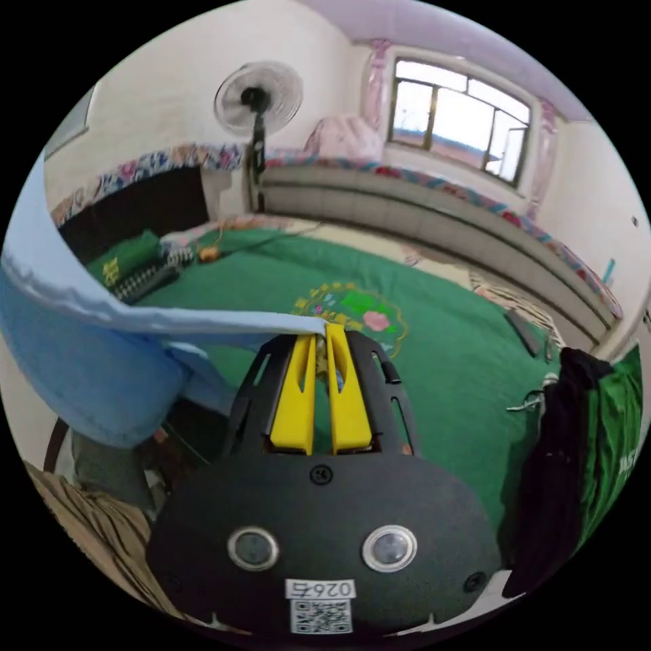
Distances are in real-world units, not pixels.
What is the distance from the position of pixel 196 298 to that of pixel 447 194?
1624 millimetres

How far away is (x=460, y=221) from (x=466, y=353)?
1.216 meters

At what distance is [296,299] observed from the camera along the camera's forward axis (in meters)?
0.607

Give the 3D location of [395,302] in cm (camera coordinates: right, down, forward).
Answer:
(22.9, -9.7, 61.4)

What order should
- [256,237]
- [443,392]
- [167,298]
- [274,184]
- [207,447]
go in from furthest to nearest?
[274,184] > [256,237] > [167,298] > [443,392] > [207,447]

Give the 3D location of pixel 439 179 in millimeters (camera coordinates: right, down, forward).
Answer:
(785, -1052, 937)

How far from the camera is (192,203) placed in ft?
3.291

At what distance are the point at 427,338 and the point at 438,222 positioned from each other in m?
1.204

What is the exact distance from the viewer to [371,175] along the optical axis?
3.674 ft

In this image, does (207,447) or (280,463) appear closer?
(280,463)

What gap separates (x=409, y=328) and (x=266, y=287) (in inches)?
19.46

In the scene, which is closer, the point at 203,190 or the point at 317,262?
the point at 317,262

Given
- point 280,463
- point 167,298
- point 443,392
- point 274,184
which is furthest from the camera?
point 274,184

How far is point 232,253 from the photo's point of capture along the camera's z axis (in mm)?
809

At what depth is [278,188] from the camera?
4.620 feet

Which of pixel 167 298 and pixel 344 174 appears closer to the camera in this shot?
pixel 167 298

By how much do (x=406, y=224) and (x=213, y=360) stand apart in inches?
61.37

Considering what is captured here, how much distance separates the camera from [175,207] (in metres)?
0.903

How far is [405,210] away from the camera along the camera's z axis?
4.016 feet

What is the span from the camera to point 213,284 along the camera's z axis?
0.647 metres

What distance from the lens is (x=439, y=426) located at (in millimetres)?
348

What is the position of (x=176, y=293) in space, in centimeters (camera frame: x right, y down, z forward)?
(-58.6, -14.4, 60.2)

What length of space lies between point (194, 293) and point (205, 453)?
0.564 meters
